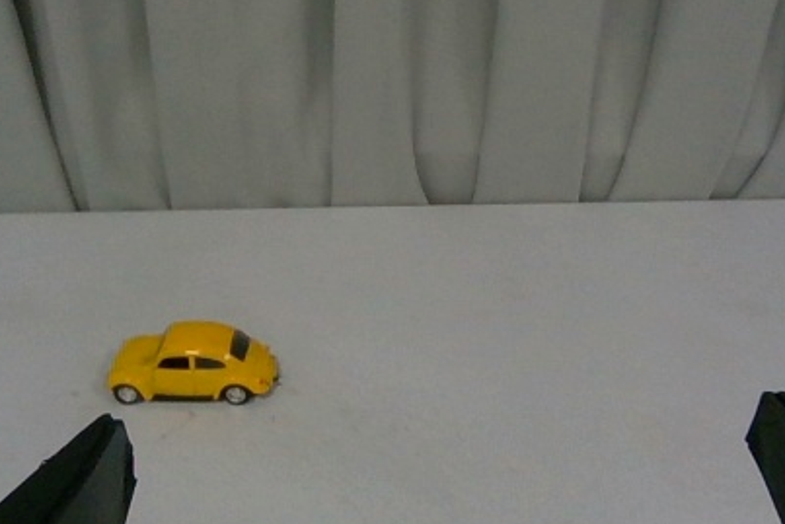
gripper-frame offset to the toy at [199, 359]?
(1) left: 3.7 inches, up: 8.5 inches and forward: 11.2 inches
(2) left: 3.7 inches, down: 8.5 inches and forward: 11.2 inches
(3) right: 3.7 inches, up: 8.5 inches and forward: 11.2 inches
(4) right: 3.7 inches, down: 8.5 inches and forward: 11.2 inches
2
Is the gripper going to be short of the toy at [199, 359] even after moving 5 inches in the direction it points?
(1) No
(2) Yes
2
